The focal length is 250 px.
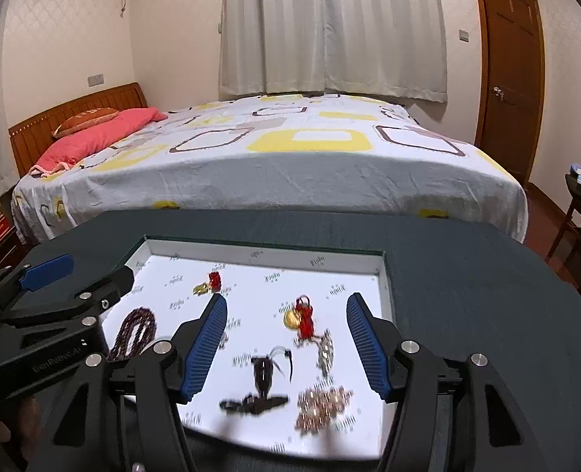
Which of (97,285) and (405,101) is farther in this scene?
(405,101)

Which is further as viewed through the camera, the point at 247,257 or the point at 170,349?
the point at 247,257

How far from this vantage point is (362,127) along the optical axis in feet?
2.040

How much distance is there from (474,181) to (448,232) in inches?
5.53

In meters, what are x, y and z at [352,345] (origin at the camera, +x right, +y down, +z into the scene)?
(0.058, 0.102, 0.211)

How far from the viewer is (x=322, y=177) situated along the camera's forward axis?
44.2cm

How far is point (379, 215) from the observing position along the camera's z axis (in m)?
0.422

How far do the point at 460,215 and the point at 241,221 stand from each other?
432mm

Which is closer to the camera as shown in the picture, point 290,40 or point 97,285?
point 97,285

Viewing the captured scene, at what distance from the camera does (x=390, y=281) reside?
231 millimetres

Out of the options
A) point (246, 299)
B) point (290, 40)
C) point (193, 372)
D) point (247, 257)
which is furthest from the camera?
point (290, 40)

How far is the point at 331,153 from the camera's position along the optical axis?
1.409ft

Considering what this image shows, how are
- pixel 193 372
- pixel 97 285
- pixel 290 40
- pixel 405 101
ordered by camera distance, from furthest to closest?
1. pixel 405 101
2. pixel 290 40
3. pixel 97 285
4. pixel 193 372

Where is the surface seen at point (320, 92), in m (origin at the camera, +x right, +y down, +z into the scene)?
(0.208, -0.992, 1.512)

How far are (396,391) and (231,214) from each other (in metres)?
0.432

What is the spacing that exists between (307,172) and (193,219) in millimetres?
234

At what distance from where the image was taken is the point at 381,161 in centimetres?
41.2

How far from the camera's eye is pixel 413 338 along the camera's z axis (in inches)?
8.35

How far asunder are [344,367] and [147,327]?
20.4 centimetres

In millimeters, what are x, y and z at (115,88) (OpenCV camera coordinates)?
(-1424, -1206, 1379)

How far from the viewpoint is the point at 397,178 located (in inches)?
16.39

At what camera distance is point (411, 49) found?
3.892ft

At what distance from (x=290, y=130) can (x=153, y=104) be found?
1.898 metres
